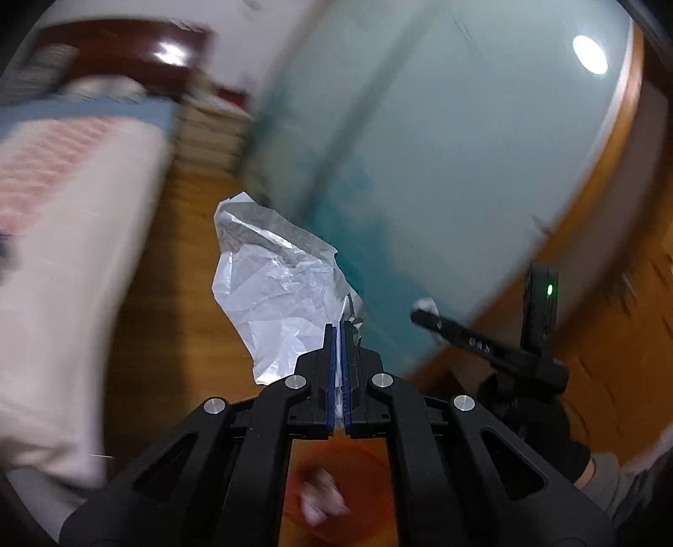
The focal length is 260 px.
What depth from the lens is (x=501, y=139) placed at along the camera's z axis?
1.509ft

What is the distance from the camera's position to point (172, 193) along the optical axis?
1291 millimetres

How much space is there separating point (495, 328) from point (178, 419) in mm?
855

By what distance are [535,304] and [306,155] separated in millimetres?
1127

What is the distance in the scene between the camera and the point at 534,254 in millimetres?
413

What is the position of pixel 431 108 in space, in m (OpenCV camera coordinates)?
(0.274, -0.467, 0.605)

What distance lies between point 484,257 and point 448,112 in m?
0.408

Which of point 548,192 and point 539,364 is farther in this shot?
point 548,192

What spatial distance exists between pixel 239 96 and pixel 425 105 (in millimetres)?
1555

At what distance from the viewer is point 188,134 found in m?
1.372

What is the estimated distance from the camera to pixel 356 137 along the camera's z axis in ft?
2.776

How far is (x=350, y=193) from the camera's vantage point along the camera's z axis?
0.861 meters

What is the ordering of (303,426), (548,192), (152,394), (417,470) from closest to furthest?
(417,470)
(303,426)
(548,192)
(152,394)

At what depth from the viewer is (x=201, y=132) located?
1.417 metres

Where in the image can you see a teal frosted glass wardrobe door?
[442, 168]

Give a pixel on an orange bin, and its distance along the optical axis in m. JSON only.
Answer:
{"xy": [362, 467], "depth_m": 0.535}

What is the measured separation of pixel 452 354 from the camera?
0.555 metres

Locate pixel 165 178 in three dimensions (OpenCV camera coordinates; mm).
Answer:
(-1146, -611, 1365)

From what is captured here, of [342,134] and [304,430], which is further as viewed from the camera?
[342,134]
